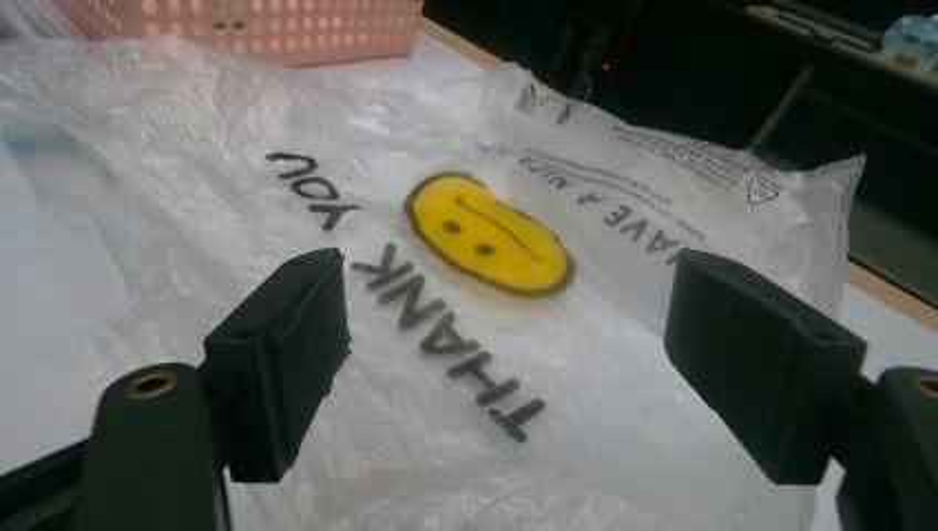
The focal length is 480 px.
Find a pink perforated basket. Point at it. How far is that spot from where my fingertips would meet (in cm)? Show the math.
Where the fingertips would meet: at (506, 293), depth ~ 11.2 cm
Pink perforated basket: at (288, 32), depth ~ 38.7 cm
Ahead = object depth - fingertip depth = 38.7 - 11.2 = 27.5 cm
Right of the fingertips ~ -15.4 cm
Down from the fingertips ~ -19.5 cm
Total distance = sqrt(ahead**2 + right**2 + down**2) = sqrt(27.5**2 + (-15.4)**2 + (-19.5)**2) = 37.1 cm
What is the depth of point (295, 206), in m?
0.279
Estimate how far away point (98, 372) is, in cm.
18.0
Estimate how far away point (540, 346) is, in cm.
24.3
